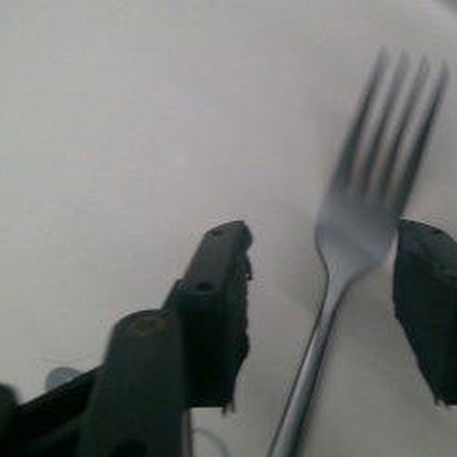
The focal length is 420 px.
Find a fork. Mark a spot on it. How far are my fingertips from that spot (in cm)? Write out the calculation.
Where the fingertips would meet: at (319, 252), depth ~ 11.2 cm
Fork: at (372, 176), depth ~ 13.0 cm
Forward = object depth - fingertip depth = 13.0 - 11.2 = 1.8 cm
Right of the fingertips ~ 1.8 cm
Down from the fingertips ~ -2.3 cm
Straight-line distance = sqrt(forward**2 + right**2 + down**2) = sqrt(1.8**2 + 1.8**2 + (-2.3)**2) = 3.4 cm
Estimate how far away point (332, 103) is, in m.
0.131
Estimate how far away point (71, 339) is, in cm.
14.2
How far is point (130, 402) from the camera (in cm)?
5.1
